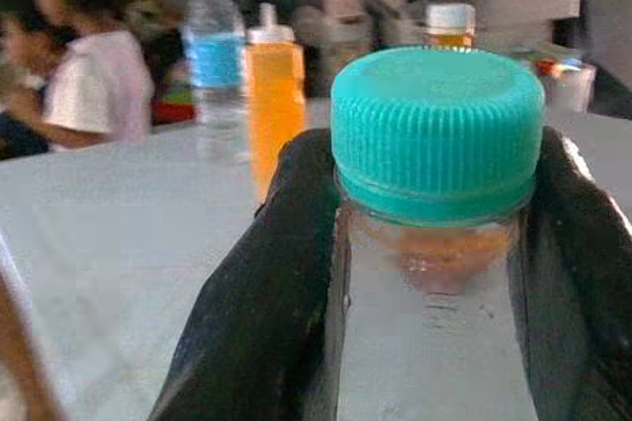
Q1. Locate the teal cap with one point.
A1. x=437, y=130

